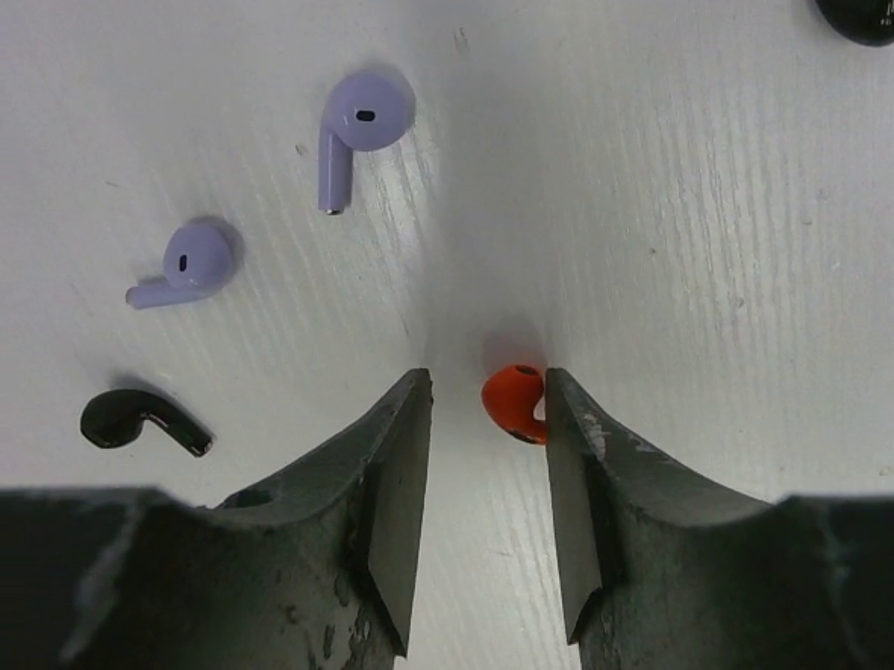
The left/right gap between the gripper fingers and the black earbud at (873, 3) measures 0.071 meters right.
For the red earbud at (512, 390) versus the lilac earbud at (368, 112), the item nearer the tool tip is the red earbud.
To be level with the black earbud at (873, 3), the gripper must still advance 0.028 meters.
